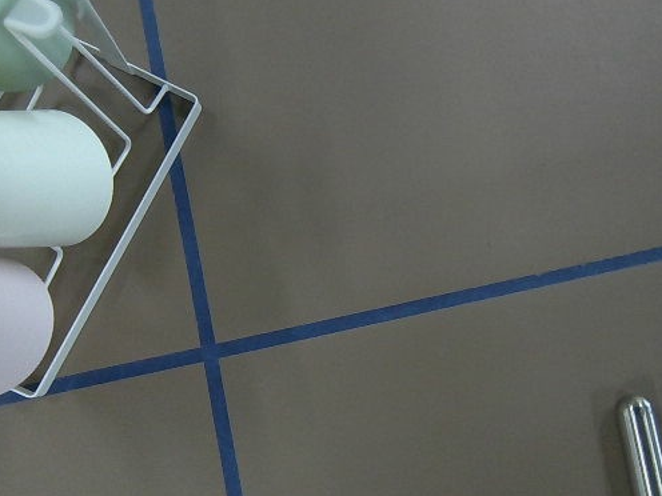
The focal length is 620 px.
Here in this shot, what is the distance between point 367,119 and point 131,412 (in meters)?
0.261

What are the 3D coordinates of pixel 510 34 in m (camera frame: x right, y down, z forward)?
(0.135, -0.161, 0.467)

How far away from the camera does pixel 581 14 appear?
18.55 inches

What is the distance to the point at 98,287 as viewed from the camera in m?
0.423

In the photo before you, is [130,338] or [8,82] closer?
[8,82]

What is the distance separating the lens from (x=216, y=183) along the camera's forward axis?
1.456ft

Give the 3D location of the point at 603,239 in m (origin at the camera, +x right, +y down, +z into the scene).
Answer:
(0.197, -0.006, 0.440)

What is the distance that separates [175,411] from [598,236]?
0.320 meters

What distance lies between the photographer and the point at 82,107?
0.451m

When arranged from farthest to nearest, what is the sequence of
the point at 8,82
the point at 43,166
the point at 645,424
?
the point at 645,424, the point at 8,82, the point at 43,166

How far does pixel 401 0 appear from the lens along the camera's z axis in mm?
471

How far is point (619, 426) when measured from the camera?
16.15 inches

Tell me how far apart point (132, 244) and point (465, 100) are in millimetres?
259

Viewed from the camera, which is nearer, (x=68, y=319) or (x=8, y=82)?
(x=8, y=82)

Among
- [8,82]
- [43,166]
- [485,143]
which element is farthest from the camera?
[485,143]

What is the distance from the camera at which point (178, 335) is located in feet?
1.393

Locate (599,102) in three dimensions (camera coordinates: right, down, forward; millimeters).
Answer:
(201, -109, 459)

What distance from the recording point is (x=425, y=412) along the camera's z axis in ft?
1.368

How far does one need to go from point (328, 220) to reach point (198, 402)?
0.500 ft

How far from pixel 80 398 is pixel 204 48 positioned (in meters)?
0.260

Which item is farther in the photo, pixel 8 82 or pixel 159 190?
pixel 159 190

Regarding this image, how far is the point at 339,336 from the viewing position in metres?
0.426

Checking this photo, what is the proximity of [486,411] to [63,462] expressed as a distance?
0.927ft
